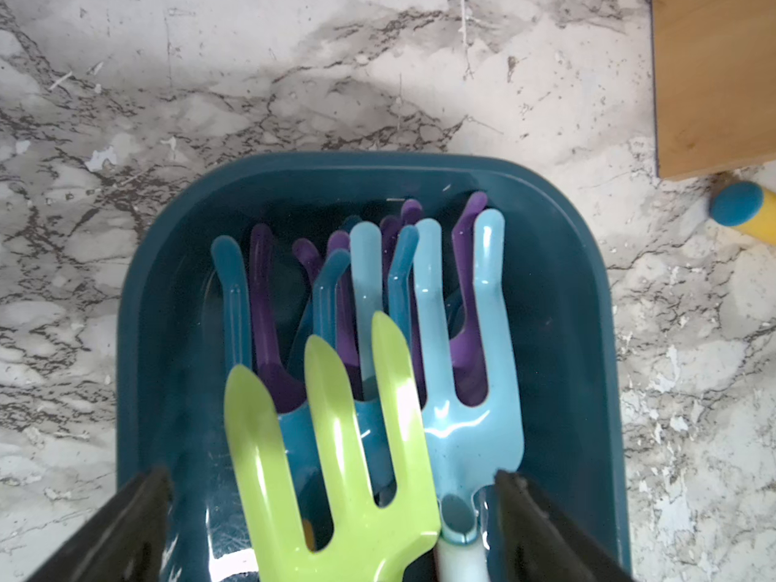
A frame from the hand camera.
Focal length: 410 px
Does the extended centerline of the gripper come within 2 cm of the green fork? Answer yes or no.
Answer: no
